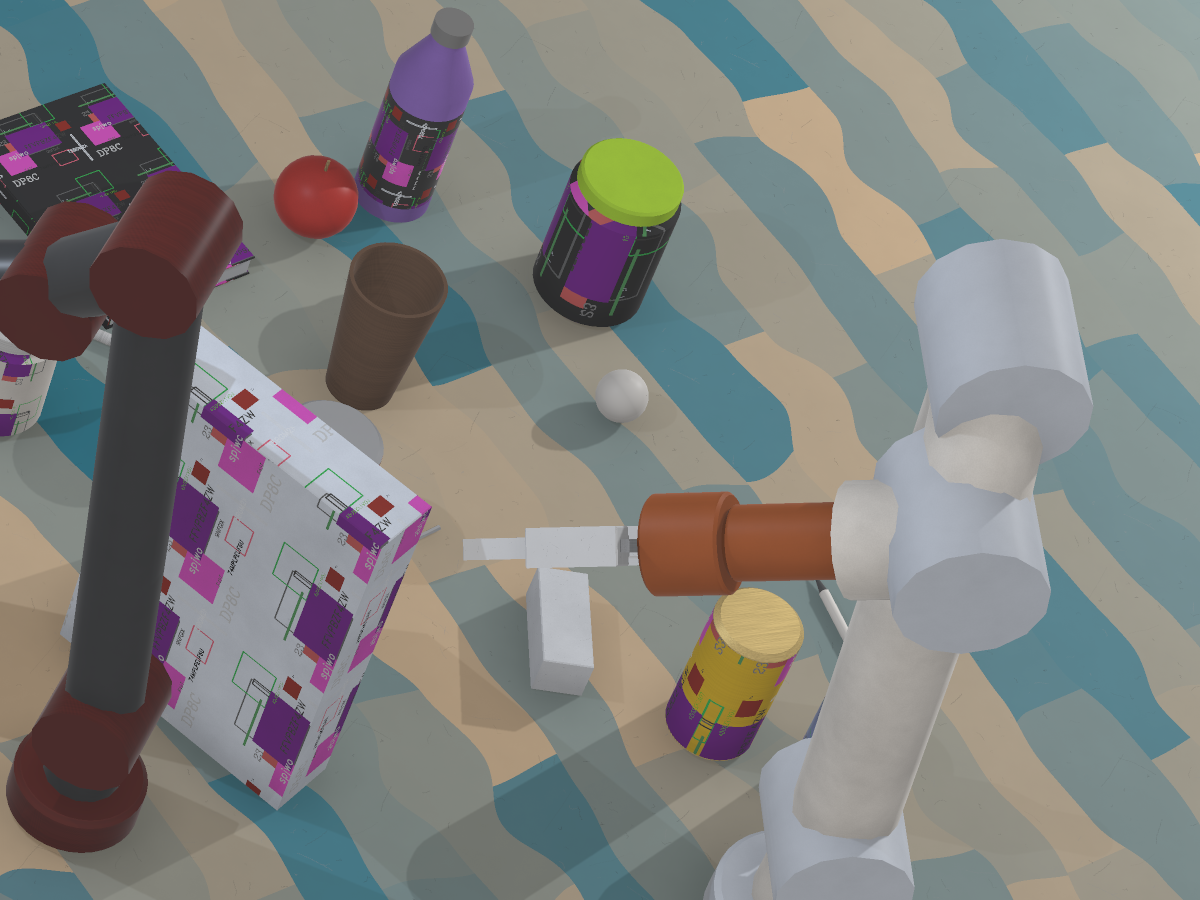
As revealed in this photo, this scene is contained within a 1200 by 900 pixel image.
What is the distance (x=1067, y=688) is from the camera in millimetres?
3536

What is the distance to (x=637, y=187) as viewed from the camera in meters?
3.566

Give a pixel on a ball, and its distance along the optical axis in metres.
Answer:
[621,396], 3.553 metres

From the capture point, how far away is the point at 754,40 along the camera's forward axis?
390.9 cm

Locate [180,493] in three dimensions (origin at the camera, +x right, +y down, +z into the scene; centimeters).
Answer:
(-27.4, 2.8, 314.1)

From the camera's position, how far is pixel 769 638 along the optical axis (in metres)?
3.315

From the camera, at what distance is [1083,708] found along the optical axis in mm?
3528

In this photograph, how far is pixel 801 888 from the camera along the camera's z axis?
318.8 cm

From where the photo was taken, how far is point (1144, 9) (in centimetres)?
408.1

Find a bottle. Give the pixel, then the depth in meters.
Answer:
[417,121], 3.574 meters

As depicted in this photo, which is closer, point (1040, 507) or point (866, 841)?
point (866, 841)

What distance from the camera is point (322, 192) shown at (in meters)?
3.573

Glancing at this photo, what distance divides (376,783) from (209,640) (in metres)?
0.173

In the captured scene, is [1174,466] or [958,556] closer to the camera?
[958,556]

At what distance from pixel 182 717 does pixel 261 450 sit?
0.269 meters

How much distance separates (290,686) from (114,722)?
0.136m

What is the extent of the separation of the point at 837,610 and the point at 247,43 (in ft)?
2.172

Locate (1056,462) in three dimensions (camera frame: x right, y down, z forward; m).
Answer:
(0.351, 0.010, 3.689)

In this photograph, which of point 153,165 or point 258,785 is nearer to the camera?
point 258,785
